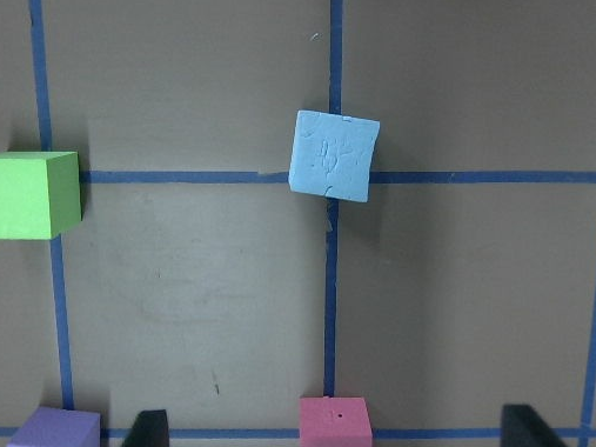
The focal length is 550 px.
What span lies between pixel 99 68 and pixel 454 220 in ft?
1.06

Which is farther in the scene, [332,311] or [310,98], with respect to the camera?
[332,311]

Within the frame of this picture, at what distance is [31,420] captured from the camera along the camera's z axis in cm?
48.0

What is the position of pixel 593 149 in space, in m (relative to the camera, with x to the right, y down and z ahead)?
(0.247, -0.062, 0.461)

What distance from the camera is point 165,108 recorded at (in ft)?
1.47

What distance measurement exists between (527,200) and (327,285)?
18.6cm

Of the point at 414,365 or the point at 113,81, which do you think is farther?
the point at 414,365

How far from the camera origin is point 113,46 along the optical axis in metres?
0.44

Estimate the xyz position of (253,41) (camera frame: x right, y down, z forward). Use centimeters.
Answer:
(-3.6, -14.7, 43.9)

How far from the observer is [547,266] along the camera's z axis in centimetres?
48.0

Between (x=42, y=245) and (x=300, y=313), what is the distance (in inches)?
9.16

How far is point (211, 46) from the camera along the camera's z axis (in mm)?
439

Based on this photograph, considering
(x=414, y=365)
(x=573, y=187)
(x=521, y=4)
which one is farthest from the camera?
(x=414, y=365)

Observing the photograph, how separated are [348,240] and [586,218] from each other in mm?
205

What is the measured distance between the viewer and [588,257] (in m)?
0.48

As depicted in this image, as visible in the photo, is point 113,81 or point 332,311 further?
point 332,311

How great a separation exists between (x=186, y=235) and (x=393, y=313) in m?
0.20

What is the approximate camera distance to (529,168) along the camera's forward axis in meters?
0.46

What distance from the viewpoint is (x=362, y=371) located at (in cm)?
49.8

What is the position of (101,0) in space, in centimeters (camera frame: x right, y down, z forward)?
(-15.6, -17.7, 43.1)

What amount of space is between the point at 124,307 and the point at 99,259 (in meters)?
0.05

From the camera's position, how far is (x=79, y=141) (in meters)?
0.45

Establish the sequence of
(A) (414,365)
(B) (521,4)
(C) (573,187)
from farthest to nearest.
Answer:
(A) (414,365) → (C) (573,187) → (B) (521,4)
